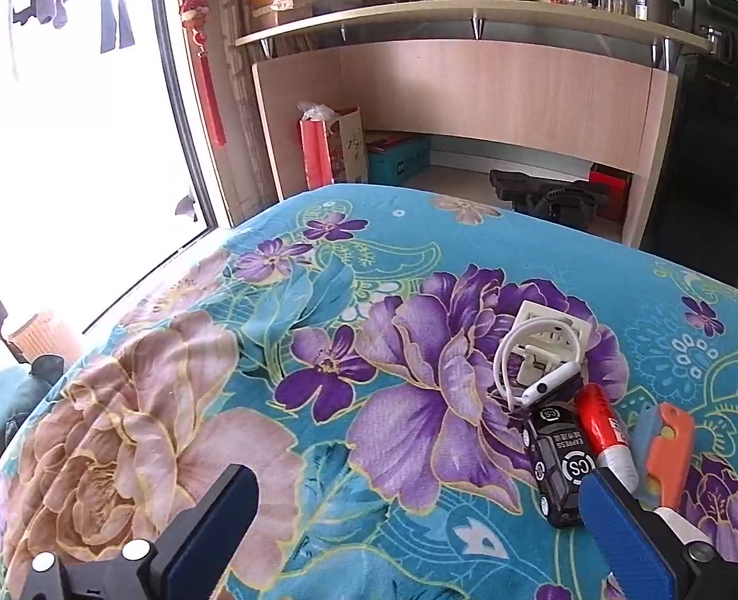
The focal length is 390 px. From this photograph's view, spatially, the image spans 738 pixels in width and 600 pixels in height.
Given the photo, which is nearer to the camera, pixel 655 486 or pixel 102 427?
pixel 655 486

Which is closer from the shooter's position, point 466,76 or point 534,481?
point 534,481

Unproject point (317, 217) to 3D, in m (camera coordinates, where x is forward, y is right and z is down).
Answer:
(0.422, -0.058, -0.092)

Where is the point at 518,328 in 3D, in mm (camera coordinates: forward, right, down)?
(214, 87, 15)

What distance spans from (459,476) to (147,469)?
19.2 cm

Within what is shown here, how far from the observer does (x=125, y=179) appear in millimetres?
1345

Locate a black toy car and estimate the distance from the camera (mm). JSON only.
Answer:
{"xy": [560, 465], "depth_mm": 154}

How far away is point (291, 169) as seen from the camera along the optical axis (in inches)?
54.75

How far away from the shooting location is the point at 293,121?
4.321 ft

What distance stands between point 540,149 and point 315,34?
3.377 ft

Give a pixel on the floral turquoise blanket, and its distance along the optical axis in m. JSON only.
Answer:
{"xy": [220, 351], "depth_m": 0.265}

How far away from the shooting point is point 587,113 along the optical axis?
40.50 inches

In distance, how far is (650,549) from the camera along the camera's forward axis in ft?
0.172

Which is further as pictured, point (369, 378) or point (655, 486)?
point (369, 378)

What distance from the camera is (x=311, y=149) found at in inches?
50.51

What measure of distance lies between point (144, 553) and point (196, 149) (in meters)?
1.539

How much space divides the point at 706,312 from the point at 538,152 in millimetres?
1334

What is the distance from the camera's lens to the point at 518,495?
0.169m

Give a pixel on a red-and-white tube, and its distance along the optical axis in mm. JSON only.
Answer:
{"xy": [604, 433], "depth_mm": 162}

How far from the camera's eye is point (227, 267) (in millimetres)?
360
